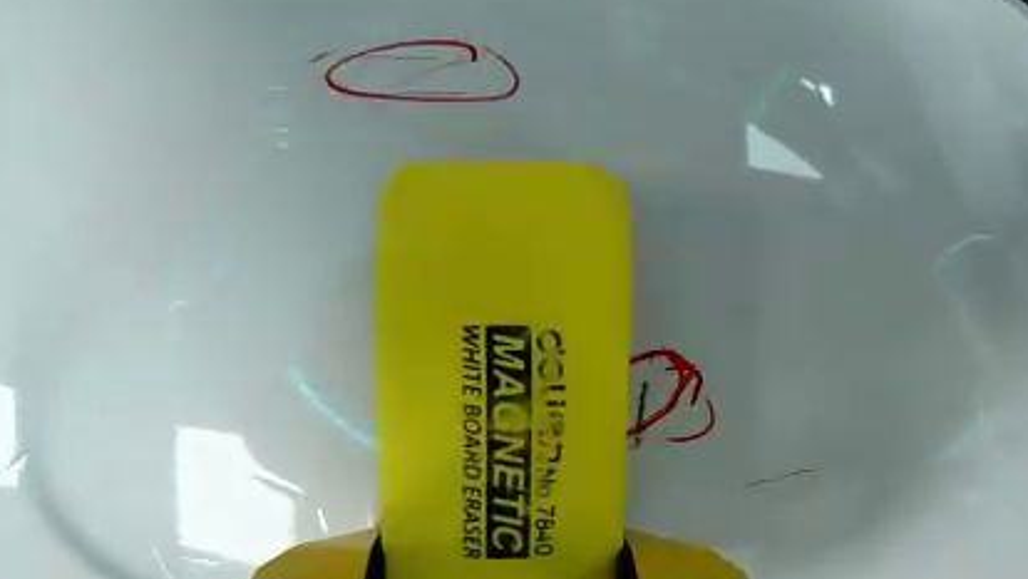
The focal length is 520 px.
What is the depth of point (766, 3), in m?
0.139
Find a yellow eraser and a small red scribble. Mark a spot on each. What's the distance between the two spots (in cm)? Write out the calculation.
Yellow eraser: at (500, 257), depth ≈ 8.7 cm
Small red scribble: at (468, 65), depth ≈ 13.5 cm
Gap across the image ≈ 6.0 cm
Depth gap = 13.5 − 8.7 = 4.8 cm
Distance = √(gap across the image² + depth gap²) = √(6.0² + 4.8²) = 7.7 cm
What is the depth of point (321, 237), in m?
0.129
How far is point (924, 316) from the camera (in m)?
0.128
